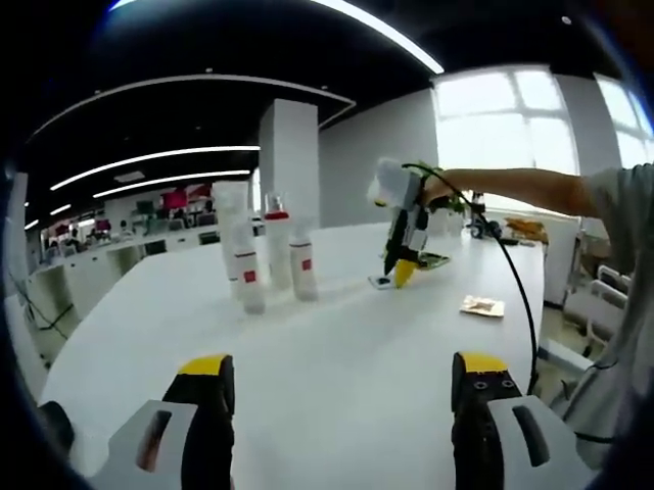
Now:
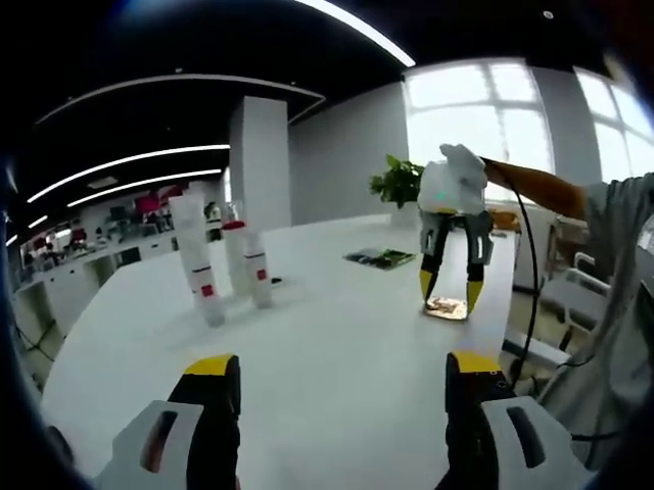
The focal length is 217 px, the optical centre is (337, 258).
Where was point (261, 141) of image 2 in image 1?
[291, 143]
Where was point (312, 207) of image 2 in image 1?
[341, 212]
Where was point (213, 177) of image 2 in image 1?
[241, 177]
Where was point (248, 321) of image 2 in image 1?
[290, 310]
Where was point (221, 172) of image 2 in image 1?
[250, 173]
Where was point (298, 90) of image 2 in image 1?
[329, 94]
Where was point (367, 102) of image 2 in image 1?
[397, 108]
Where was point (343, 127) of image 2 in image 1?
[374, 132]
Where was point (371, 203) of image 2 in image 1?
hidden
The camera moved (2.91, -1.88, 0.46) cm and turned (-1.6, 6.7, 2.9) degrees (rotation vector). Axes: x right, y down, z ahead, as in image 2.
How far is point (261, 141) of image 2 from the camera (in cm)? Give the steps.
Match in image 1: (291, 143)
Lens distortion: too large to triangulate
Depth ≈ 254.0 cm
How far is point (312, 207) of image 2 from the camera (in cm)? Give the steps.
Match in image 1: (341, 212)
Lens distortion: small
With the camera's turn undone = (341, 212) rotated by (1.6, -6.7, -2.9) degrees = (313, 206)
Shift in x = 313 − 312 = 1 px, too small to triangulate
Depth ≈ 377.7 cm
